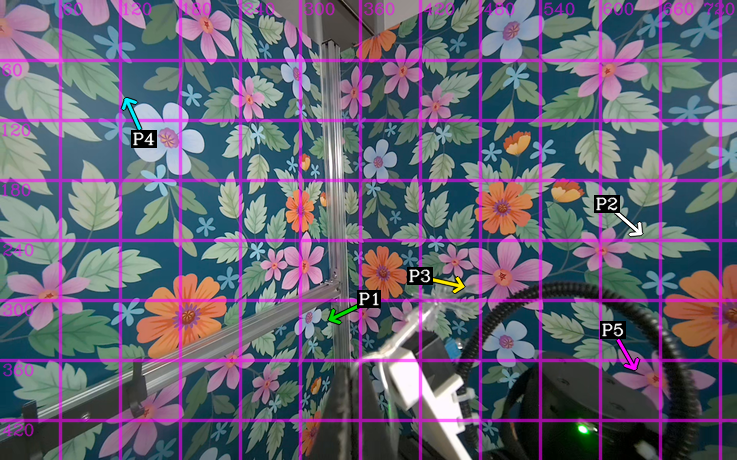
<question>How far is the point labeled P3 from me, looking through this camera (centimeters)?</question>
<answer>~51.4 cm</answer>
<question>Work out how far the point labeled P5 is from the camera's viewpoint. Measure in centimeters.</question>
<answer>~39.3 cm</answer>
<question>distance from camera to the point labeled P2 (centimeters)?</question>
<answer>~36.6 cm</answer>
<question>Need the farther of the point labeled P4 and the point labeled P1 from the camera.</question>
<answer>The point labeled P1</answer>
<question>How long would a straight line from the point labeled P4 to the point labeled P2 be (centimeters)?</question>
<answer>~70.2 cm</answer>
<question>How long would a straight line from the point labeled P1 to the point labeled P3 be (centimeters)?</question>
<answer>~33.7 cm</answer>
